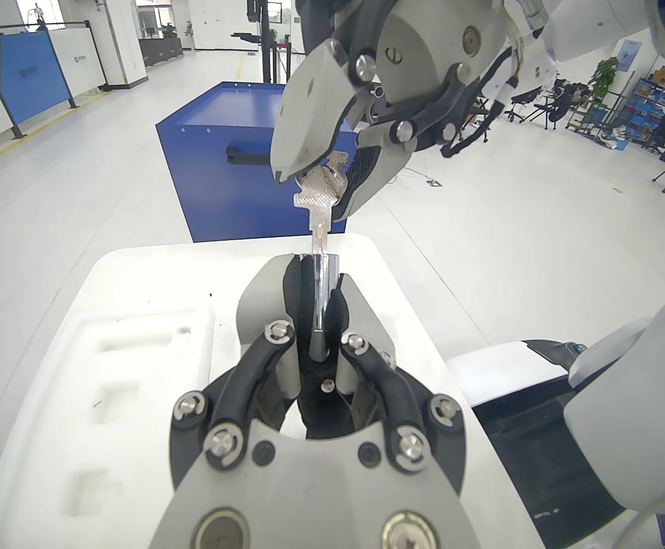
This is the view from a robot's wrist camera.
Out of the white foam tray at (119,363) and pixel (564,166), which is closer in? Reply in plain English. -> The white foam tray at (119,363) is the nearer one.
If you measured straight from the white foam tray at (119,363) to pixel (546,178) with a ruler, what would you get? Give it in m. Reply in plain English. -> 4.16 m
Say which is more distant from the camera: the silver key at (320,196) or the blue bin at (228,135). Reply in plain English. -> I think the blue bin.
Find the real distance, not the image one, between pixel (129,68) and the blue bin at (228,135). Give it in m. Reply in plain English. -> About 6.28 m, straight-line.
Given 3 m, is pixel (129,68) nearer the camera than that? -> no
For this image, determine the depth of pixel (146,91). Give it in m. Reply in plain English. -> That's 4.31 m.
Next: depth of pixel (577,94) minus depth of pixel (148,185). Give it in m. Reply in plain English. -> That's about 2.29 m.
